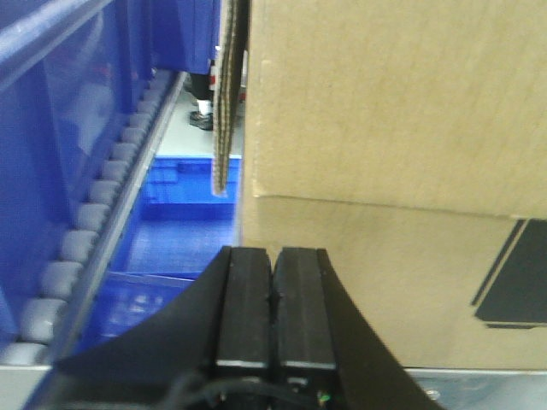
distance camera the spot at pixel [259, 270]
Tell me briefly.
Close to 10.0 centimeters.
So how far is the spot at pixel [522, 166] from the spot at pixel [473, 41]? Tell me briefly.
Estimated: 6.1 centimeters.
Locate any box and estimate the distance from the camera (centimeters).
[392, 170], 17.2 centimeters
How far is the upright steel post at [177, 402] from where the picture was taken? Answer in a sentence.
I'd need a view that shows the upright steel post, and this one doesn't.
